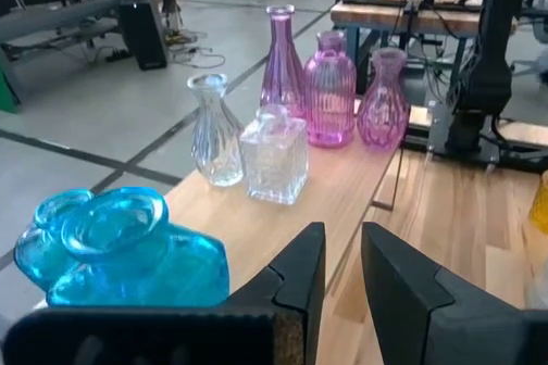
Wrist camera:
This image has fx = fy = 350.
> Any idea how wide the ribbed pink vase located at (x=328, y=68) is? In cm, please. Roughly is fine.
6 centimeters
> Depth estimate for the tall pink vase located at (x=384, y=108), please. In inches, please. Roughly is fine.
15 inches
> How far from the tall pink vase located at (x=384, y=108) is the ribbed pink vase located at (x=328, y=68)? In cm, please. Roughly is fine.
8 centimeters
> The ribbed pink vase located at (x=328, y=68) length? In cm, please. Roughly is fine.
13 centimeters
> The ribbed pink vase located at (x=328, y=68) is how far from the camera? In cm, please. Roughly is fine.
38 centimeters
